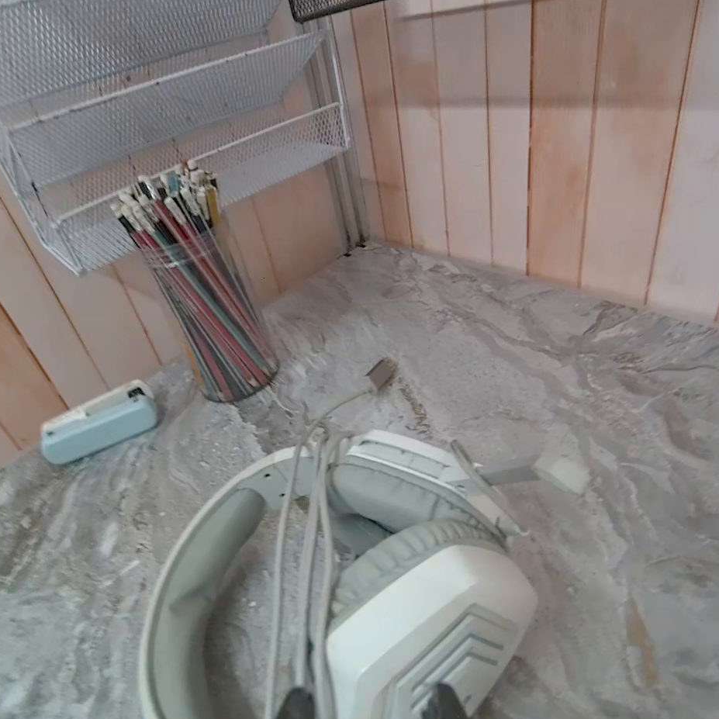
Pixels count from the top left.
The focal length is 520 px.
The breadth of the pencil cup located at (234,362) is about 0.065 metres.
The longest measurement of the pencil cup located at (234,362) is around 0.150 metres.
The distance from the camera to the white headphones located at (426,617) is 0.196 metres.
